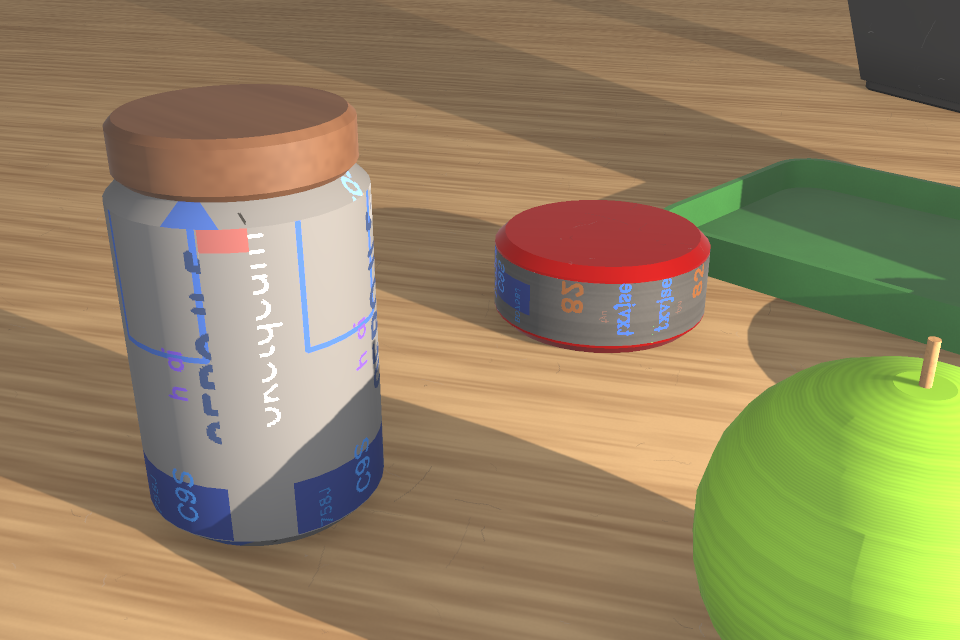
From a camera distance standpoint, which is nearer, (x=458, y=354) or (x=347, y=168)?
(x=347, y=168)

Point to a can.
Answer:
(601,275)

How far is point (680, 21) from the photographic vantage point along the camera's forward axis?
1097 millimetres

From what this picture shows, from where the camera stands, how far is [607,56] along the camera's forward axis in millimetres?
921

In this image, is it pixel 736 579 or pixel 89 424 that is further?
pixel 89 424

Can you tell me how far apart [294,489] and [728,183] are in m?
0.324

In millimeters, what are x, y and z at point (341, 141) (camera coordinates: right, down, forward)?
(-34, -43, 252)

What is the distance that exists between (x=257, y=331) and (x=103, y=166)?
16.17 inches

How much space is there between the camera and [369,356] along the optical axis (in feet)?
0.916

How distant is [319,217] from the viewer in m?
0.247

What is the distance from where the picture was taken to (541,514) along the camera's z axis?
296 mm

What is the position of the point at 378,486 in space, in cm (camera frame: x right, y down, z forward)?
(-3.0, 5.0, 30.9)

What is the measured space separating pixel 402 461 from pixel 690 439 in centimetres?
9.3

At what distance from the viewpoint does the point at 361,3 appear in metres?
1.220

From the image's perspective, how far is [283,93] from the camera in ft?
0.905

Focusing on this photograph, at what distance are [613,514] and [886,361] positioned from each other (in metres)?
0.103

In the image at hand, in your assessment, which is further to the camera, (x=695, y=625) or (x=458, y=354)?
(x=458, y=354)

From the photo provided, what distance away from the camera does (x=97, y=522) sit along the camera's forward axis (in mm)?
293
